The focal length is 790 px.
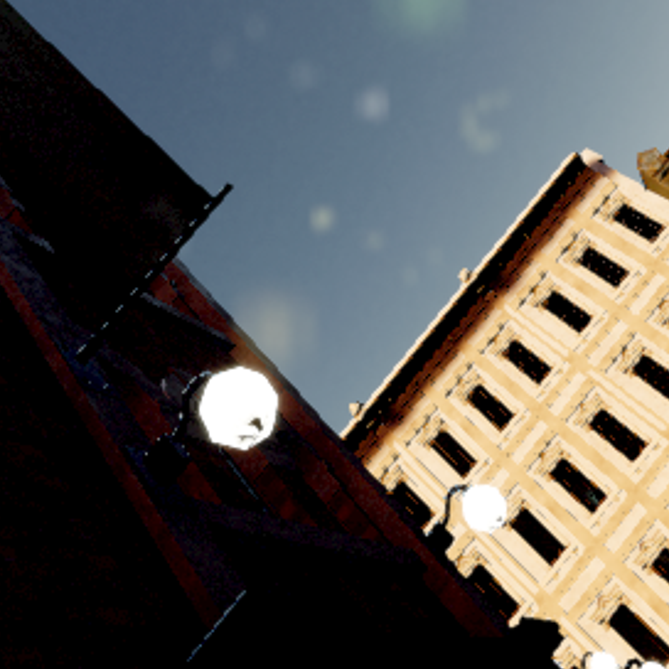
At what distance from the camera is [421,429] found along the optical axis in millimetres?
23332

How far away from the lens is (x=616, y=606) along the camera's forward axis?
779 inches

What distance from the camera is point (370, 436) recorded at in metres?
23.8

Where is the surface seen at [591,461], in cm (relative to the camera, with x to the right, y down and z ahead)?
(645, 297, 2068)

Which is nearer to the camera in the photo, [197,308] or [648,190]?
[197,308]

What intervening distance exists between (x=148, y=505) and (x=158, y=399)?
1.44 meters

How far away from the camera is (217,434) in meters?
3.21

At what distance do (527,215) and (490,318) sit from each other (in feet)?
10.5

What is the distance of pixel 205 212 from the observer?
3704mm

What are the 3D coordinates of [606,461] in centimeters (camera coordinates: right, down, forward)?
(677, 294, 2051)

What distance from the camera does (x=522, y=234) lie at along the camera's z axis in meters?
22.9

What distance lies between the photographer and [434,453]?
75.2 ft

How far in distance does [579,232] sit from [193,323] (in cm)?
1815

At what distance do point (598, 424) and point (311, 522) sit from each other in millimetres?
17433

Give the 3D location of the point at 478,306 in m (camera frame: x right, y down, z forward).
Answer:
(4.23, -0.96, 23.25)

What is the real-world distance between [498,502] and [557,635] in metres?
0.86

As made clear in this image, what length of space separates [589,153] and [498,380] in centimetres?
748

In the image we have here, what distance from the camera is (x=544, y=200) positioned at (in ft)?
74.5

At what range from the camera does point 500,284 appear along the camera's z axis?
2312 cm
